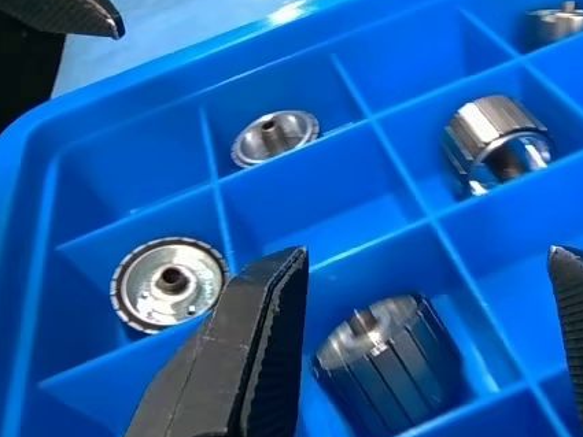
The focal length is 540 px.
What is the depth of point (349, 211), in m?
0.185
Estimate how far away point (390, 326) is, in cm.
13.5
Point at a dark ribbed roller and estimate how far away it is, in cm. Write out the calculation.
Position in the image: (386, 373)
Edge pixels: (332, 399), (448, 333)
Size in pixels = sqrt((448 - 332)^2 + (399 - 333)^2) = 133 px
Real size: about 3.4 cm
Distance = focal length * real size / size in pixels = 540 * 3.4 / 133 = 13.8 cm
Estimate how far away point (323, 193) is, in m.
0.178
